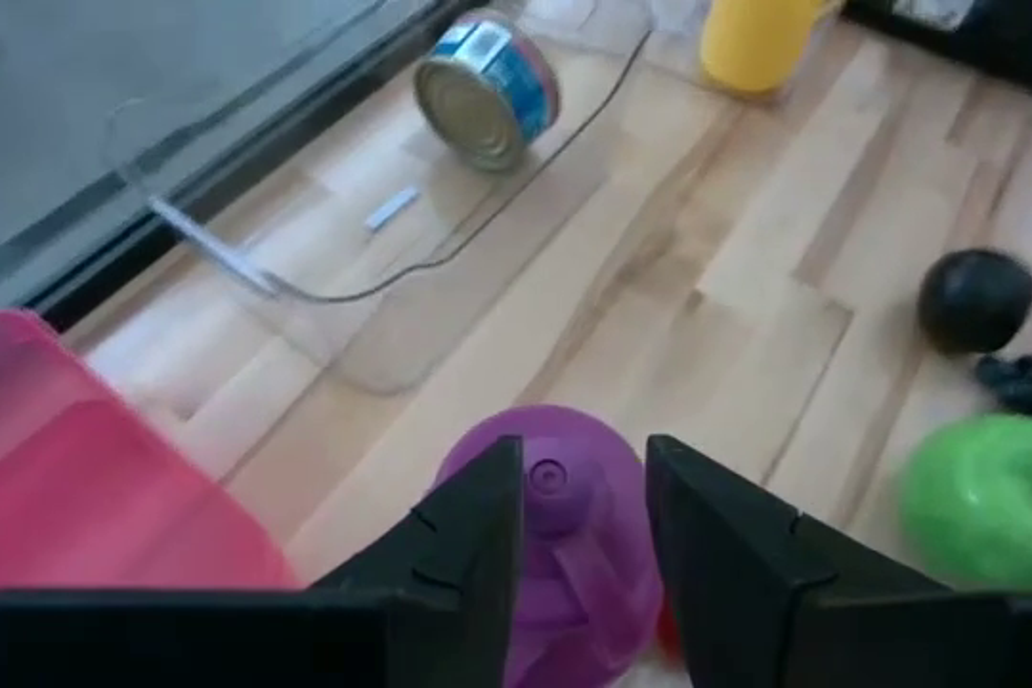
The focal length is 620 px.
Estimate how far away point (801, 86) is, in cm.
47.0
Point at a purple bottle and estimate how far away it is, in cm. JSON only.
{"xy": [589, 601], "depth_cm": 11.3}
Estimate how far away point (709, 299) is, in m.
0.37
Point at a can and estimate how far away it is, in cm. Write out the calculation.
Pixel: (482, 79)
Edge pixels: (437, 44), (538, 136)
Apparent size = sqrt((538 - 437)**2 + (136 - 44)**2) = 137 px
True size ~ 7.6 cm
Depth = focal length * true size / apparent size = 620 * 7.6 / 137 = 34.4 cm
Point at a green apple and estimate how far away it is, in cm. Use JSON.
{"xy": [1017, 499], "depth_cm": 24.6}
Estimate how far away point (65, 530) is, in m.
0.29
